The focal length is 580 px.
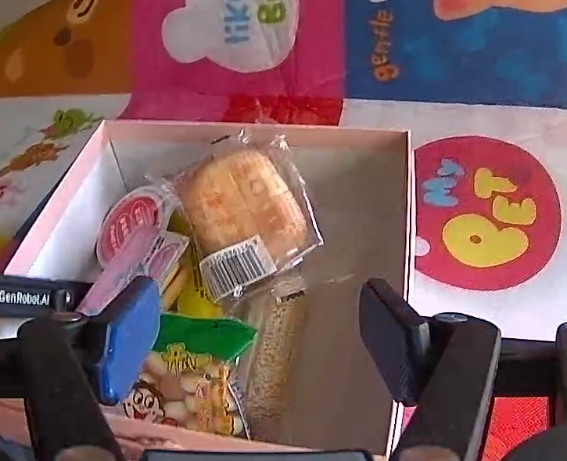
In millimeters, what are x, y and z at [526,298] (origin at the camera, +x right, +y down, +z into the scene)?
(140, 42, 317)

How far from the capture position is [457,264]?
1.125 feet

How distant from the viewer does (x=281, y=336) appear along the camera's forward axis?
28.9 cm

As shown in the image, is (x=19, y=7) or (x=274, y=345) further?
(x=19, y=7)

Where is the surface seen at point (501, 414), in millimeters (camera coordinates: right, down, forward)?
(109, 94, 270)

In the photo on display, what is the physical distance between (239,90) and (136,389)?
292 mm

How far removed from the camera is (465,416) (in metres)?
0.070

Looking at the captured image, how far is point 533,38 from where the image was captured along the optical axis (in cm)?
38.7

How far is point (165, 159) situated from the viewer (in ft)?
1.207

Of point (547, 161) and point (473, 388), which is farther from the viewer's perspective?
point (547, 161)

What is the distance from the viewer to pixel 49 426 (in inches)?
2.55

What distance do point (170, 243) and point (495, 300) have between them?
185mm

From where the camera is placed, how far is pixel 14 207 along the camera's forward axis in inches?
16.46

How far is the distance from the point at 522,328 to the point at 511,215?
3.49 inches

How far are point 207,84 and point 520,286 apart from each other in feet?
1.002

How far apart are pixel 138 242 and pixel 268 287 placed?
0.079 meters

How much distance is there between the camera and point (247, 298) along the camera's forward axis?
0.296 meters

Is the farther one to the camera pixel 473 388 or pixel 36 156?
pixel 36 156

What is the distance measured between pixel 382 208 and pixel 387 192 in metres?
0.011

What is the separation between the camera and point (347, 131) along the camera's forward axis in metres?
0.336

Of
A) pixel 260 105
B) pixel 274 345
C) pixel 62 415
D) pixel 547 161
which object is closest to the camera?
pixel 62 415

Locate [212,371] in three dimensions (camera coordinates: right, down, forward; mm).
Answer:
(-31, 62, 251)

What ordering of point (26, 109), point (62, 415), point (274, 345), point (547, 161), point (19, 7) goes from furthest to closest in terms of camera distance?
point (19, 7), point (26, 109), point (547, 161), point (274, 345), point (62, 415)
